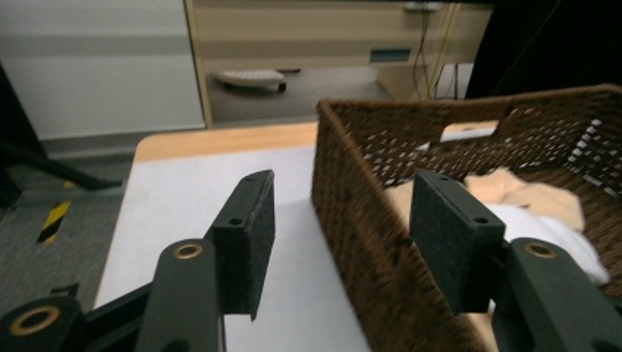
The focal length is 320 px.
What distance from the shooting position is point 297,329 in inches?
9.94

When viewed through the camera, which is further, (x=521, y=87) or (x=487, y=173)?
(x=521, y=87)

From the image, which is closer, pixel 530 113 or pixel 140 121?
pixel 530 113

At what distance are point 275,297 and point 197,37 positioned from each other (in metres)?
1.279

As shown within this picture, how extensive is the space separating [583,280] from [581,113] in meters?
0.458

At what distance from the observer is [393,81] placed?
200.7 centimetres

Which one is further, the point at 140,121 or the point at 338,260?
the point at 140,121

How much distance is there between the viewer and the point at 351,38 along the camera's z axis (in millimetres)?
1459

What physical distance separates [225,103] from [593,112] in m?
1.721

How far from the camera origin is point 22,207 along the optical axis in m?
1.157

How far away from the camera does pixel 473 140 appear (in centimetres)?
37.7

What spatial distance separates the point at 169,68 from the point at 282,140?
1.061 meters

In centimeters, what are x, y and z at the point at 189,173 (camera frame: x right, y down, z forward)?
(-15.1, -0.3, 39.5)

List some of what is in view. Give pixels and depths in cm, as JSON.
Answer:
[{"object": "basket", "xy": [352, 220], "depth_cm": 25.1}]

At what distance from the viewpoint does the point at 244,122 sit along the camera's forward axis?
1697mm

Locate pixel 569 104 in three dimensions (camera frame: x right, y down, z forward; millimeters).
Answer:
(315, -87, 385)

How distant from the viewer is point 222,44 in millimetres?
1334

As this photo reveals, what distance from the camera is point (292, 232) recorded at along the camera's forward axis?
13.00 inches
